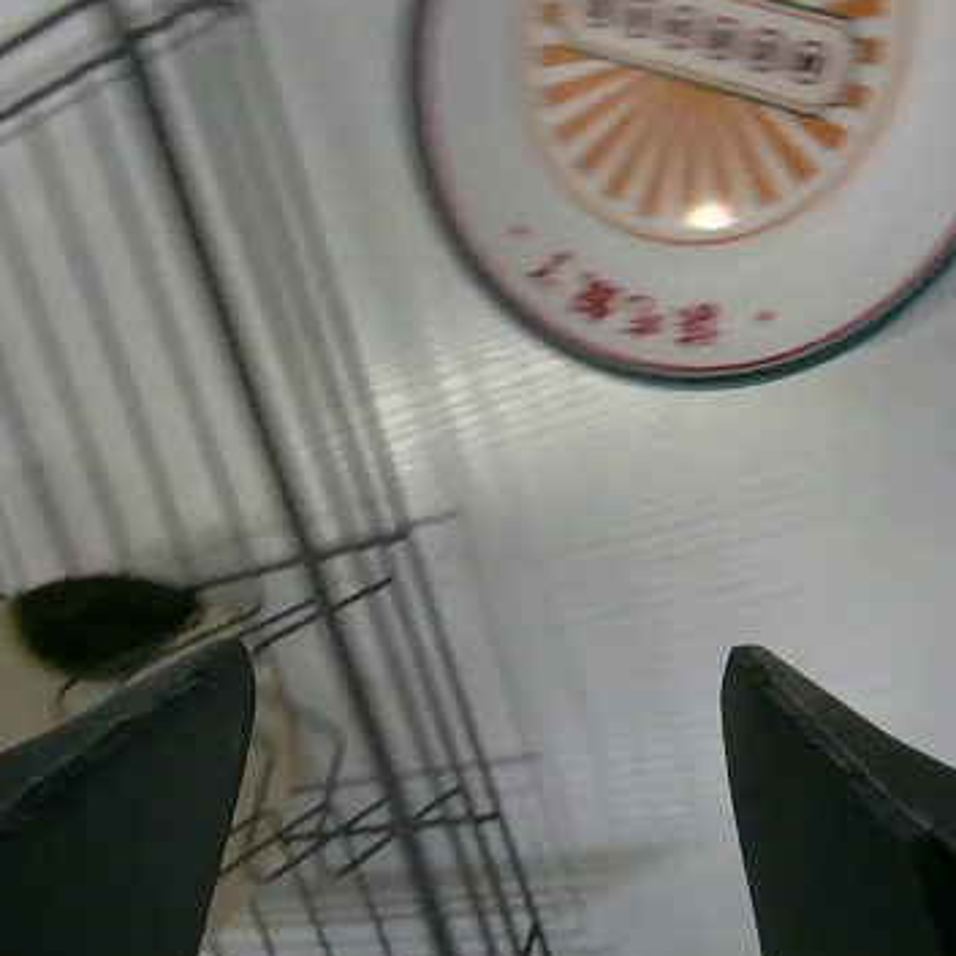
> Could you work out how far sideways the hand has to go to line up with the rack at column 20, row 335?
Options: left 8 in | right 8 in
left 8 in
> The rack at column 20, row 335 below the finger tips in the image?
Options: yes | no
no
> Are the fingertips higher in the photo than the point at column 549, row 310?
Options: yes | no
no
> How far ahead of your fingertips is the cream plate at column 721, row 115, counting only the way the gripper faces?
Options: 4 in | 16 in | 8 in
8 in
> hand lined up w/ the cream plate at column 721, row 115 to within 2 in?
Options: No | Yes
No
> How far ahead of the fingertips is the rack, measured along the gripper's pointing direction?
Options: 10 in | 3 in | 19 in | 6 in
10 in
